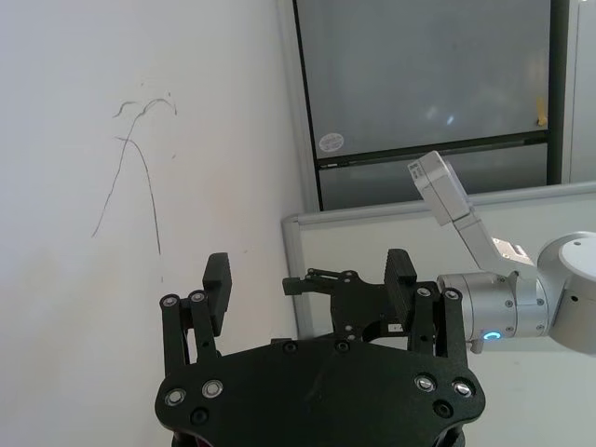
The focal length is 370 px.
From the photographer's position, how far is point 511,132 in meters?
1.081

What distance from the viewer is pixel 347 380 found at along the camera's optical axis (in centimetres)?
11.8

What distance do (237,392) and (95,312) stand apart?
0.649 feet

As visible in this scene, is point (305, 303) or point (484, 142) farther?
point (484, 142)

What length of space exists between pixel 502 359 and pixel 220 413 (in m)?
0.897

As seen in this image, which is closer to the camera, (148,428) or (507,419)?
(148,428)

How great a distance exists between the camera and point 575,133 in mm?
1027

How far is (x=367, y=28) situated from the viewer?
1050mm

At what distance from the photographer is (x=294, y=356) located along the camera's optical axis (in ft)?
0.413

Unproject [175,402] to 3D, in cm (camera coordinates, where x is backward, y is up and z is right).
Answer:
(-11.3, -5.5, -3.8)

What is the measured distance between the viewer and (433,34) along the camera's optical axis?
1.037 meters

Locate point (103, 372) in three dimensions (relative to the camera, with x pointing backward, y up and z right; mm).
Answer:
(-277, -113, -148)

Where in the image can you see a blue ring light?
[492, 337]

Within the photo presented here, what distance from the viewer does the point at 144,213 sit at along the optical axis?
1.060 feet

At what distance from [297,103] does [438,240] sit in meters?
0.517

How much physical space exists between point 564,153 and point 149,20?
1.149 meters

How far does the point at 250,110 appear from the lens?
63.2cm

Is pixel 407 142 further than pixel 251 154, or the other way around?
pixel 407 142
